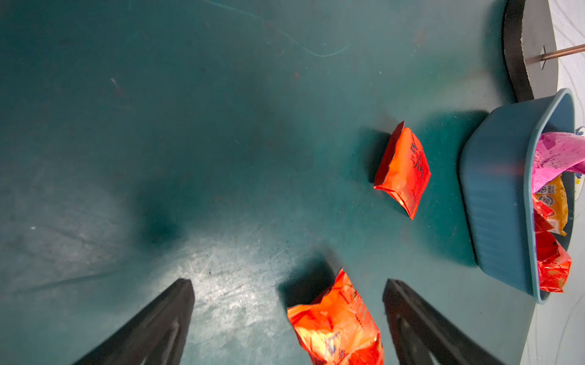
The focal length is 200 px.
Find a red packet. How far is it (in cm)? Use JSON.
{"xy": [403, 176], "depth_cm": 17.2}
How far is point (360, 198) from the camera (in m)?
0.184
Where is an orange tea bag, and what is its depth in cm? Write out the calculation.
Location: (336, 328)
Opposite edges: (304, 349), (369, 313)
Size in the image = √((369 - 304)² + (349 - 313)²) = 74 px
Physical size ≈ 5.5 cm
Distance from the camera = focal length × physical size / size in the image = 200 × 5.5 / 74 = 14.9 cm
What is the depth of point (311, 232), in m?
0.162
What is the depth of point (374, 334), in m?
0.160
